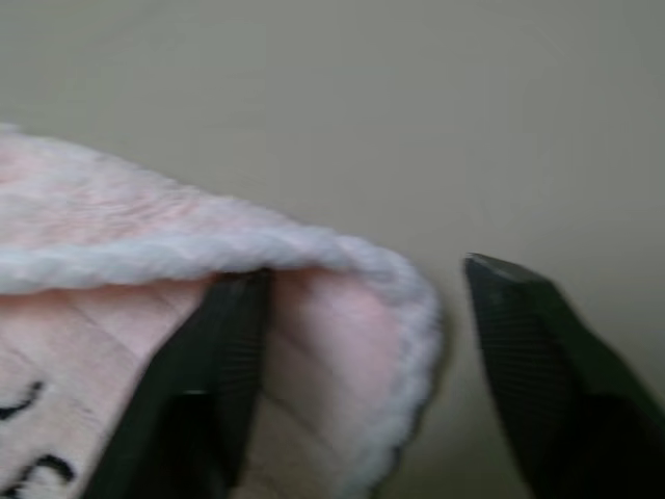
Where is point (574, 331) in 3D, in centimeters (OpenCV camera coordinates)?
(4.1, 1.4, 6.7)

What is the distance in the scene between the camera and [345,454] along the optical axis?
0.084m

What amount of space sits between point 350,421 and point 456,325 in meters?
0.032

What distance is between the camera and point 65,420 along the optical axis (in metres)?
0.085

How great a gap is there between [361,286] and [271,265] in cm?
2.1

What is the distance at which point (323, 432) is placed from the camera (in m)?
0.086

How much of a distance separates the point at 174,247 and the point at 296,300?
1.15 inches

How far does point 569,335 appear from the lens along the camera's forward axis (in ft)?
0.219

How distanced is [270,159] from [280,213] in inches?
0.79

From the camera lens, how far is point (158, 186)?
0.348 ft

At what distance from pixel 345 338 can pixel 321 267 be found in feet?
0.055

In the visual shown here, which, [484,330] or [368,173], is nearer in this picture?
[484,330]

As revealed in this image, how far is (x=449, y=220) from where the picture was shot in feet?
0.369

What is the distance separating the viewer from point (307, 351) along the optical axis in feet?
0.299

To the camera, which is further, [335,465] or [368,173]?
[368,173]

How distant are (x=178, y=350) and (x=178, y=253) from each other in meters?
0.027

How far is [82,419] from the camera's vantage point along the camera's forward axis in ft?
0.281

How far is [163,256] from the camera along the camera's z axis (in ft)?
0.285

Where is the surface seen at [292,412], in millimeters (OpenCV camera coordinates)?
(-8, 35, 88)

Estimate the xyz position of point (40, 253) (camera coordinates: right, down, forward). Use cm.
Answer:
(-6.4, 0.1, 9.0)
